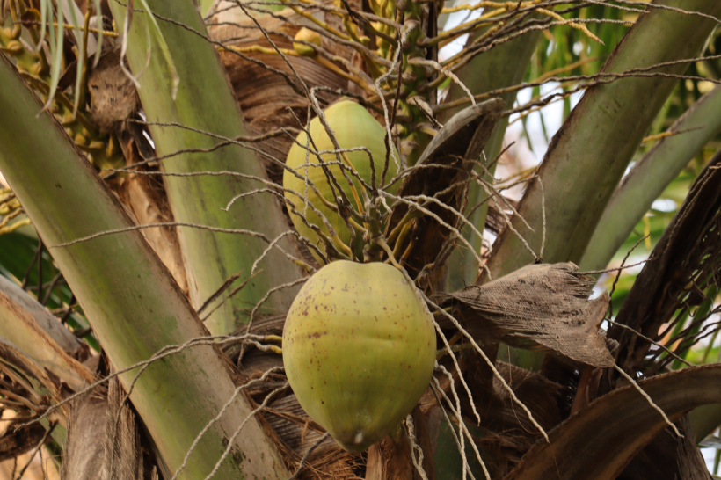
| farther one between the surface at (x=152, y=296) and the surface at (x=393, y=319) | The surface at (x=152, y=296). |
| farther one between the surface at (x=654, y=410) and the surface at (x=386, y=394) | The surface at (x=654, y=410). |
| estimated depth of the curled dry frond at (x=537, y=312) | 123 cm. |
